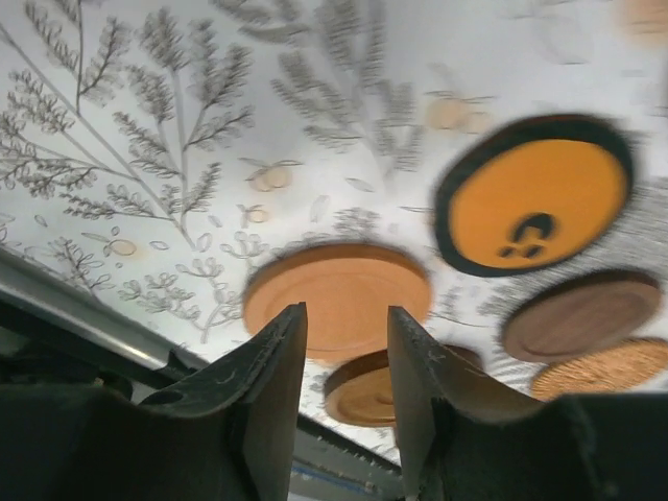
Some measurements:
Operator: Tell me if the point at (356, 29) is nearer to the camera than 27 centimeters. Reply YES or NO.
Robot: YES
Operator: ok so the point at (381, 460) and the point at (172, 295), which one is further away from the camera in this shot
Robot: The point at (381, 460) is farther.
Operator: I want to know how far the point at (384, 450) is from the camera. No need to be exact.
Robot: It's about 42 centimeters away.
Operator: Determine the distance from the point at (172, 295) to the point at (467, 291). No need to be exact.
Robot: That's roughly 14 centimeters.
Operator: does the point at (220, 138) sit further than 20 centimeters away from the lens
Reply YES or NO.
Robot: NO
